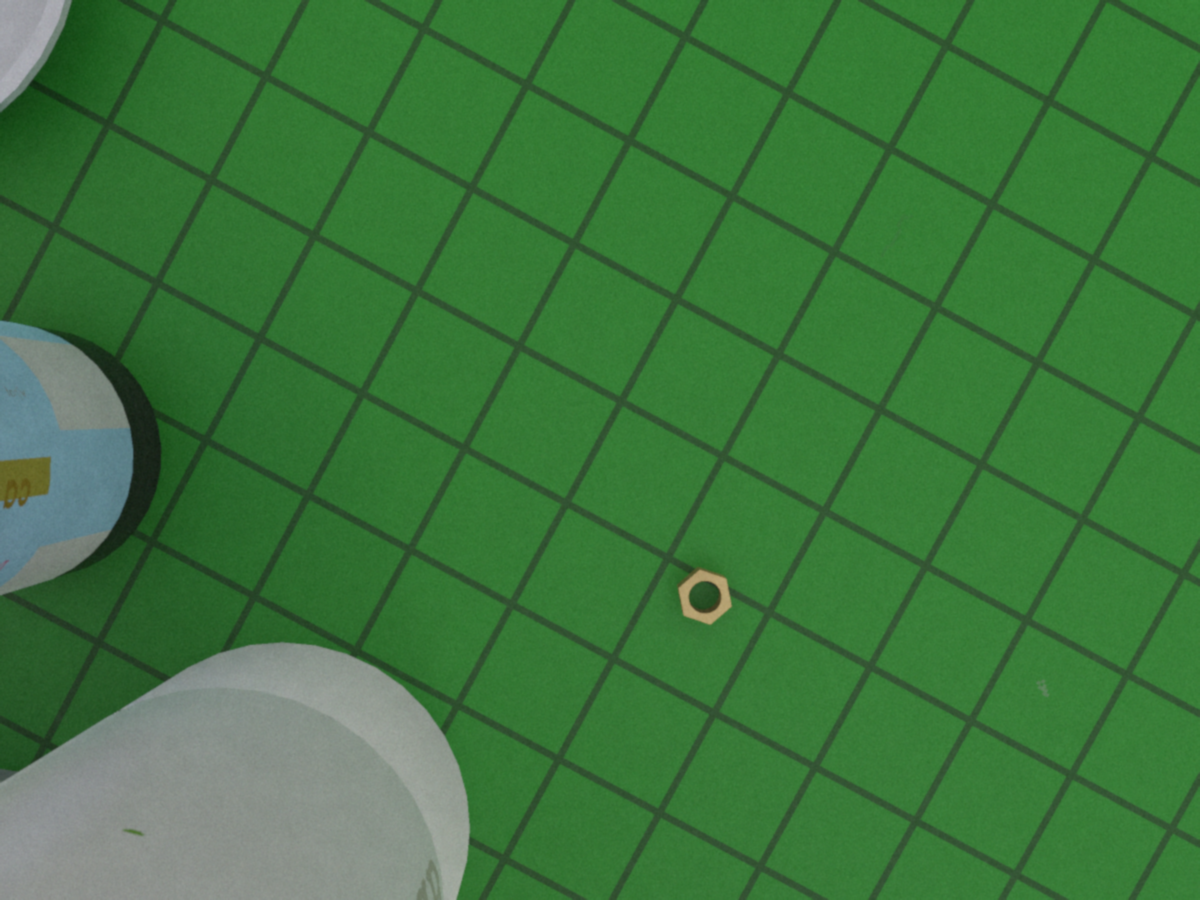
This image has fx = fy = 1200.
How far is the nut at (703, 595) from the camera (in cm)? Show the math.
Actual size ≈ 1.1 cm
Edge pixels: (698, 567), (709, 623)
Apparent size = √((709 - 698)² + (623 - 567)²) = 57 px
Distance from the camera = focal length · actual size / apparent size = 1200 · 1.1 / 57 = 23.2 cm
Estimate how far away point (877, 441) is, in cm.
24.2
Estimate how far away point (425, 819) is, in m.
0.20
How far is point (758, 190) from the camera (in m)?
0.24
